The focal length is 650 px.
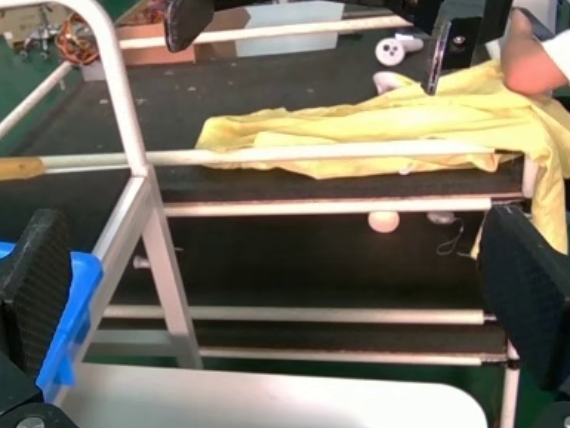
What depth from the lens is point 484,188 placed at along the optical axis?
3.621 feet

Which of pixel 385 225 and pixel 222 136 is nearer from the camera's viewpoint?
pixel 222 136

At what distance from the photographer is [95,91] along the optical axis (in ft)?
5.48

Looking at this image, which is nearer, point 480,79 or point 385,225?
point 480,79

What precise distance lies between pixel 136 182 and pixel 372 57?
101.8cm

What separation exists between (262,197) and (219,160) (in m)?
0.11

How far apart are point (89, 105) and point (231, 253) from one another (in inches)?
20.38

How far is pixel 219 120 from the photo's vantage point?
1.29m

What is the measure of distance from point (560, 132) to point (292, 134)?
17.70 inches

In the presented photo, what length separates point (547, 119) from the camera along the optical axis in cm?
108.6

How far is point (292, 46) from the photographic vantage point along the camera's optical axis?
1848mm

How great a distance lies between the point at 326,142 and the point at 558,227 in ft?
1.33

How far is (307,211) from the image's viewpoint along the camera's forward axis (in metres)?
1.14

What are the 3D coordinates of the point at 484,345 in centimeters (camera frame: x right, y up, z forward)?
(40.5, -26.8, 135.6)

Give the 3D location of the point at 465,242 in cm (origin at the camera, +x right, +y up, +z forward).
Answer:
(42.8, -6.6, 158.0)

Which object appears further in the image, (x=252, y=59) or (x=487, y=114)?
(x=252, y=59)

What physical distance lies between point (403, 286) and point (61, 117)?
2.977ft

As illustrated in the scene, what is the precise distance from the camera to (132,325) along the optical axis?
115.8 cm

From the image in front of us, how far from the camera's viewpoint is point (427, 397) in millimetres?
758

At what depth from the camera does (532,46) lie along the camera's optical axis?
1.20 meters

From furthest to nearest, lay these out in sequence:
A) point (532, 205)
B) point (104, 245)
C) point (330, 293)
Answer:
point (330, 293) → point (532, 205) → point (104, 245)

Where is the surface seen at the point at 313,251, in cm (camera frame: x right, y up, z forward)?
(6.5, -8.9, 158.2)

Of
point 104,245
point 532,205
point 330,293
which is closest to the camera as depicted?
point 104,245
